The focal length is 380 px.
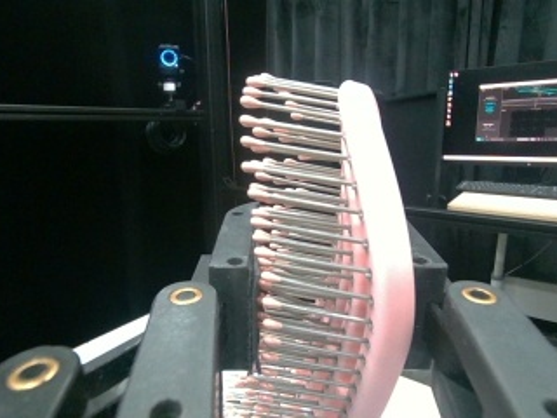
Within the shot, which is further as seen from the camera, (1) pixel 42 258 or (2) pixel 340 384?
(1) pixel 42 258

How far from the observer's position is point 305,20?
202.9cm

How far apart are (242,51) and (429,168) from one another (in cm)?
93.0

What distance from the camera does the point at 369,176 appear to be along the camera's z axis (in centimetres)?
7.6

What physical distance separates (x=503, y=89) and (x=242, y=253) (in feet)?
5.149

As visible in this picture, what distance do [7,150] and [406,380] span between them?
3.665 feet

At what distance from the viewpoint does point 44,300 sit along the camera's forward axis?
1163mm

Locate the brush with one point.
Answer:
[347,253]

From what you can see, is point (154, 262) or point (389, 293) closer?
point (389, 293)

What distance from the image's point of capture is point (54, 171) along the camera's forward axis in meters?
1.131

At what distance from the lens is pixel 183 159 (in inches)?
58.53

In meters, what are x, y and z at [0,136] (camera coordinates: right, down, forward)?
(-0.742, -0.193, 1.006)

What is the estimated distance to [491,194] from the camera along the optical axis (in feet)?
4.358

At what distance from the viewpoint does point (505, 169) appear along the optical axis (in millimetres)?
1475

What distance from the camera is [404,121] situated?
1.694 metres

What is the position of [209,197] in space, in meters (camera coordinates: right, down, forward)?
(-0.275, -0.045, 1.522)

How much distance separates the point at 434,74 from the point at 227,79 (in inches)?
38.91

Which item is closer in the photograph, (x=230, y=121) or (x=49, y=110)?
(x=49, y=110)
